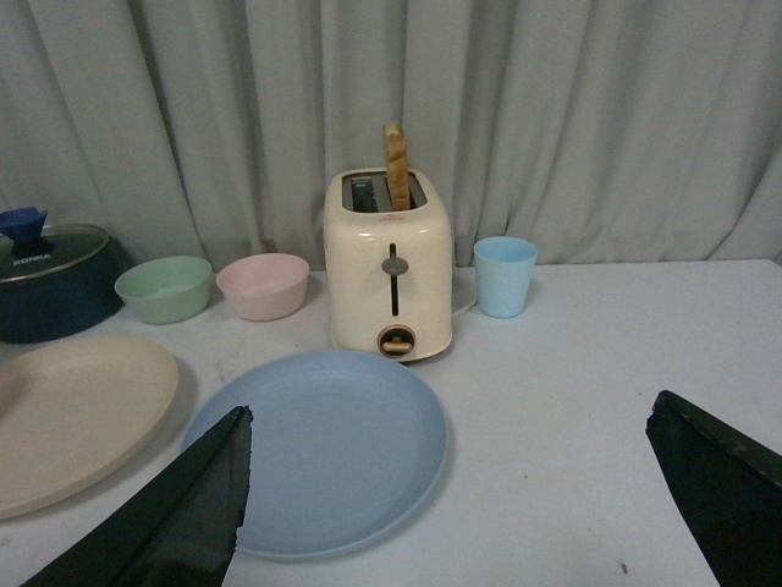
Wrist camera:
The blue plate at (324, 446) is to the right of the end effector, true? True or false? False.
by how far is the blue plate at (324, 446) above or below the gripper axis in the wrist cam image In the gripper's frame, the blue plate at (324, 446) sits relative to its pointing line, up or down, at 0.258 metres down.
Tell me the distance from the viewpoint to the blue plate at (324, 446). Along the camera's viewing axis, the blue plate at (324, 446) is 0.430 metres out.
